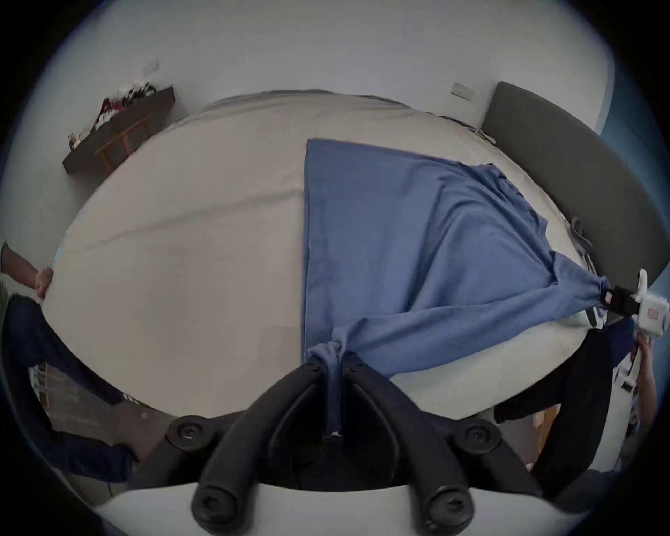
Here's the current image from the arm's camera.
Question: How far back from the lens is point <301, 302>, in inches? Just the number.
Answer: 7.4

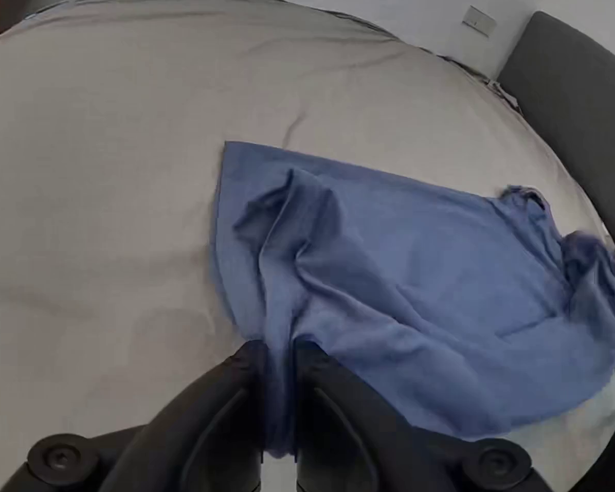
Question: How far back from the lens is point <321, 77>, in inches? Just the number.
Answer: 19.7

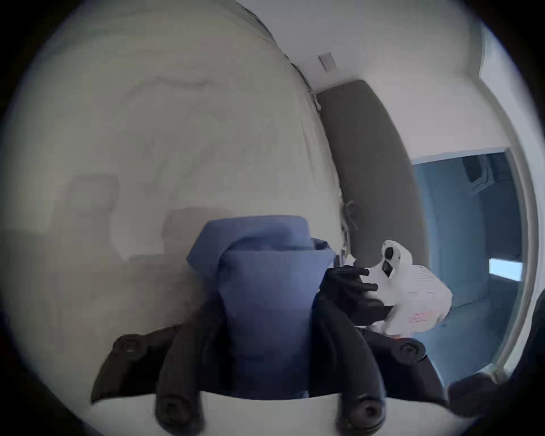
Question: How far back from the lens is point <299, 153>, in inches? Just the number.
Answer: 14.7

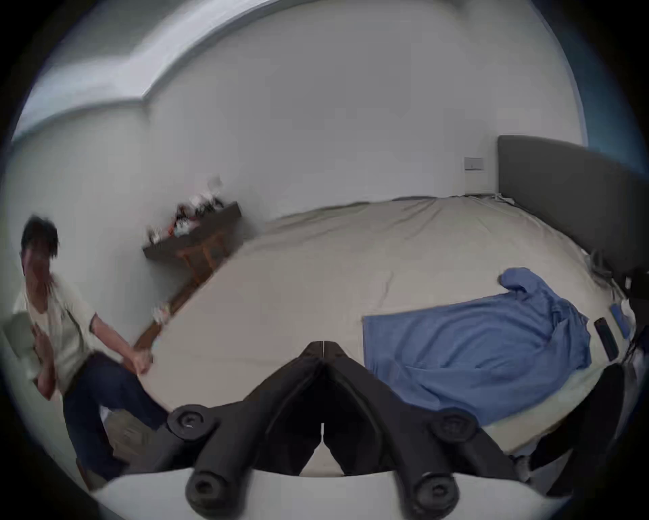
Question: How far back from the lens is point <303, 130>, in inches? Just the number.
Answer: 47.3

